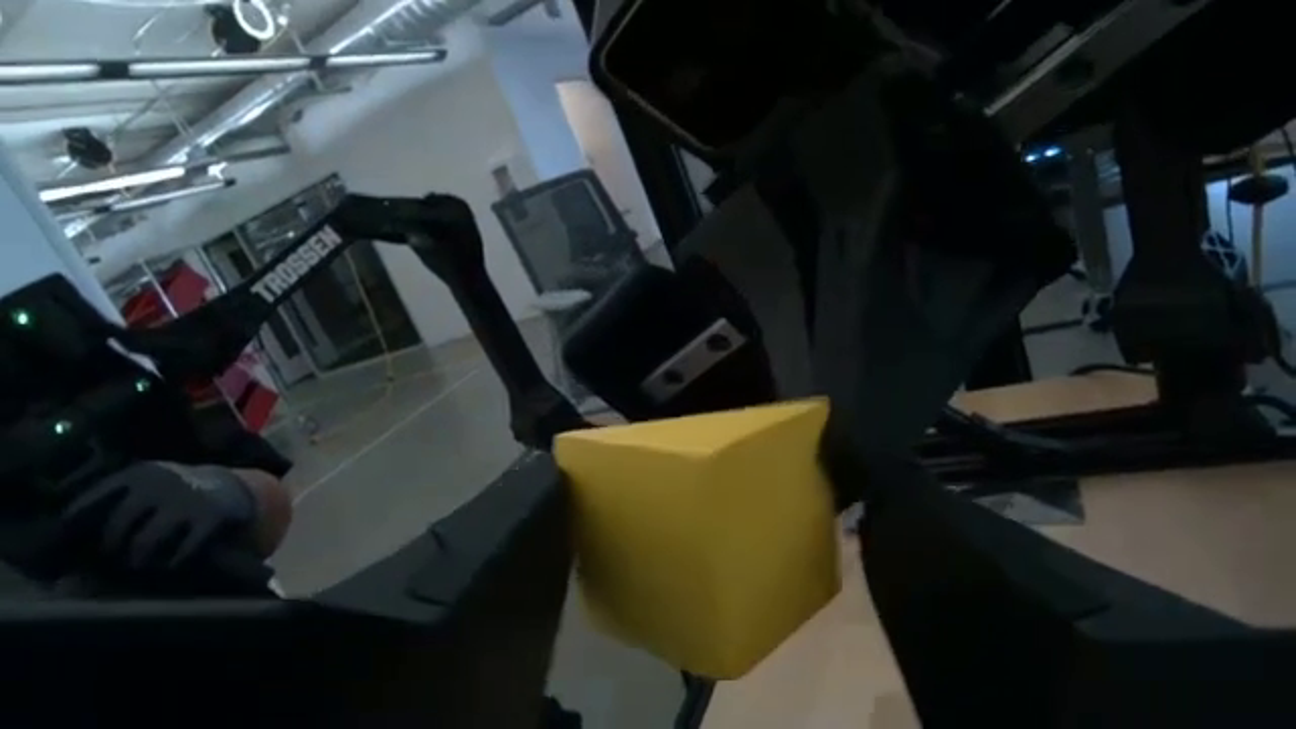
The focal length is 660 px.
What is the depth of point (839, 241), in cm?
12.8
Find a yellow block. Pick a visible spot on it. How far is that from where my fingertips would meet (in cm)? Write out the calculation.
Where the fingertips would meet: at (715, 480), depth ≈ 10.9 cm
Yellow block: at (709, 574), depth ≈ 8.7 cm
Ahead = object depth - fingertip depth = 8.7 - 10.9 = -2.2 cm
Right of the fingertips ≈ -0.3 cm
Down from the fingertips ≈ 0.9 cm
Total distance = √(ahead² + right² + down²) = √((-2.2)² + (-0.3)² + 0.9²) = 2.4 cm
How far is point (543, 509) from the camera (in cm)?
8.5
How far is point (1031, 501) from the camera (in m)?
0.543
